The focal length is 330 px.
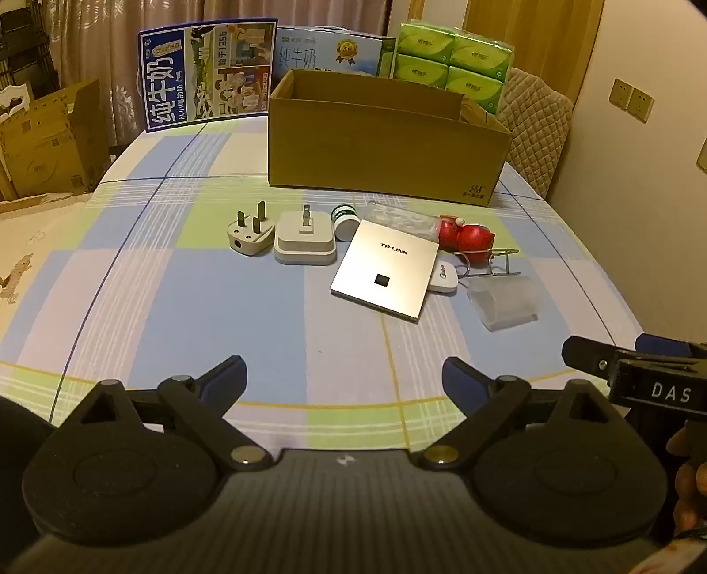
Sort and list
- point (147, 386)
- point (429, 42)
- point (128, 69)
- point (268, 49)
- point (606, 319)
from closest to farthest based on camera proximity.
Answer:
point (147, 386) → point (606, 319) → point (268, 49) → point (429, 42) → point (128, 69)

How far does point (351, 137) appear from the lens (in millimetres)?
390

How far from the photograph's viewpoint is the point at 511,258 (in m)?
0.388

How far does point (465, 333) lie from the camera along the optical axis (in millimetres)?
295

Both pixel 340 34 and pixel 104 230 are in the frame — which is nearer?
pixel 104 230

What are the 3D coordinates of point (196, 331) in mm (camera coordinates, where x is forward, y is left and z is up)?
(262, 128, -44)

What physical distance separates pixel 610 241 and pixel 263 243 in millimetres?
997

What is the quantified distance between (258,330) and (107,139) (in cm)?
135.4

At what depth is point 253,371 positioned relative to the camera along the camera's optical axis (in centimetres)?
24.4

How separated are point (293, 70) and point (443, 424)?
0.571 m

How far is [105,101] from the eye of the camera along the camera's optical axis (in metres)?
1.229

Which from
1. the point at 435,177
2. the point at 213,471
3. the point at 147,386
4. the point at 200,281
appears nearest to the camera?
the point at 213,471

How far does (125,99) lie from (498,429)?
6.453 feet

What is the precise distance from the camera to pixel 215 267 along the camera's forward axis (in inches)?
12.51

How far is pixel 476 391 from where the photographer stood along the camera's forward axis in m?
0.101

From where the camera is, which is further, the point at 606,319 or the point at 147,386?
the point at 606,319

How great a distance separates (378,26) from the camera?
4.035 ft

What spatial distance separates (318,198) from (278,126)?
11.0 centimetres

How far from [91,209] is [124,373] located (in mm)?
299

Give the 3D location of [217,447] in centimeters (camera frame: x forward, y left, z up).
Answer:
(6.0, 2.7, -3.6)

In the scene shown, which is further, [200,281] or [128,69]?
[128,69]

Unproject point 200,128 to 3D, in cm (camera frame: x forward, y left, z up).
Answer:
(57.4, 29.3, 30.9)

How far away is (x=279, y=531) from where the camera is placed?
40mm
